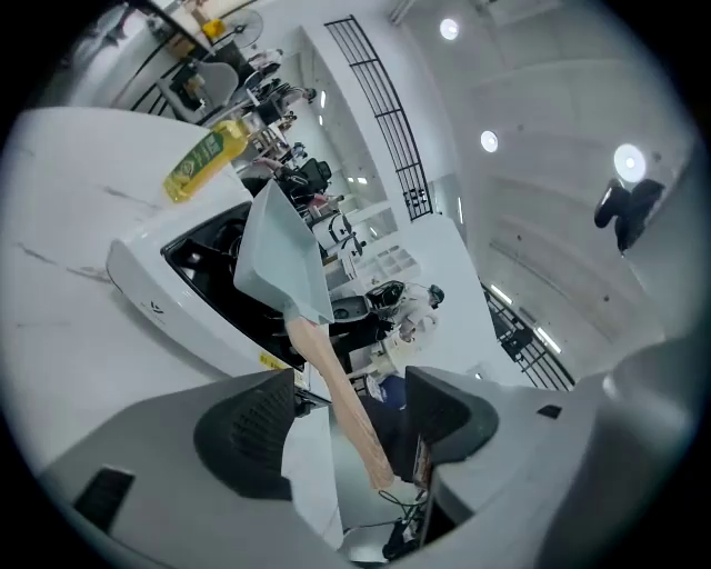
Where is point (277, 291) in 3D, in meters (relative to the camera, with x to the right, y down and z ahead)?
(-0.092, 0.007, 0.191)

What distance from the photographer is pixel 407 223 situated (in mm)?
4145

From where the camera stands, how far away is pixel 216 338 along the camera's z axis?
0.14m

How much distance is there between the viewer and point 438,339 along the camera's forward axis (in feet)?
9.81

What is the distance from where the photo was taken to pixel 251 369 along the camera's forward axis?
0.17m

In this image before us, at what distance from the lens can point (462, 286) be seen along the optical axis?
336.7cm

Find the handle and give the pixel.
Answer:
(340,389)

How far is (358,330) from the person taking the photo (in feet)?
5.31

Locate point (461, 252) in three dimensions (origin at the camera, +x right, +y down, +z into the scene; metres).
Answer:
(2.593, -0.809, 3.644)

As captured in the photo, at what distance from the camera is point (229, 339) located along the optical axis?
0.487 ft

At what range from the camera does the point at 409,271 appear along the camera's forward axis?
3645mm

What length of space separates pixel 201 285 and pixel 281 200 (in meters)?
0.26
